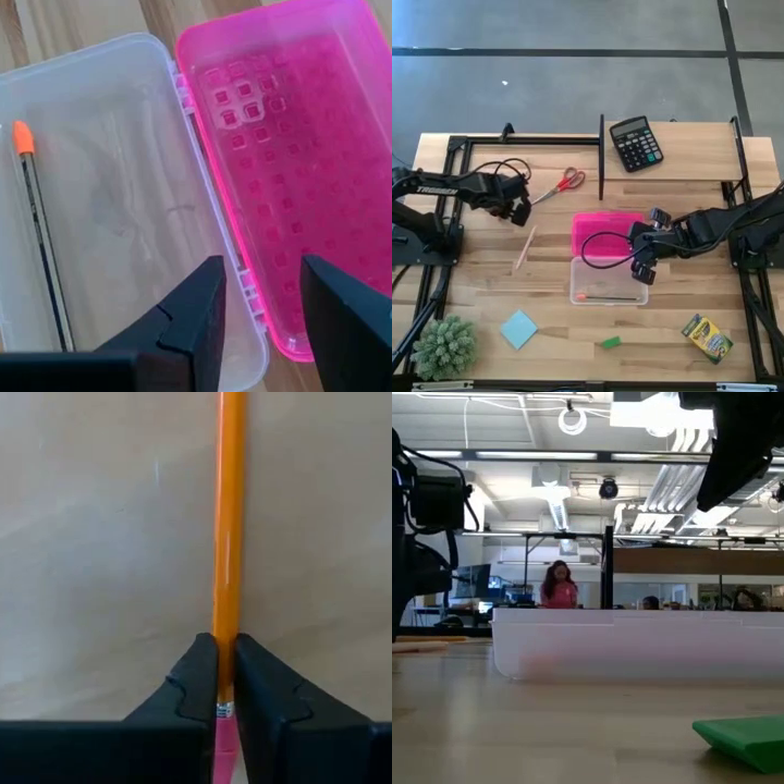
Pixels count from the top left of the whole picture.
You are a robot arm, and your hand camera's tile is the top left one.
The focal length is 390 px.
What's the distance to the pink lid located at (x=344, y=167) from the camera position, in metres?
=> 0.258
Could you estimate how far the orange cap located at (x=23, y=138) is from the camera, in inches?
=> 10.6
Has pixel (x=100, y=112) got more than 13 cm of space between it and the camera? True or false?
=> True
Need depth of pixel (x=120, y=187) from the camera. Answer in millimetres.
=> 265
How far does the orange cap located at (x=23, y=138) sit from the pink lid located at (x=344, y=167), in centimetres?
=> 21.6
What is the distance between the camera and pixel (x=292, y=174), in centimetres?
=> 25.9
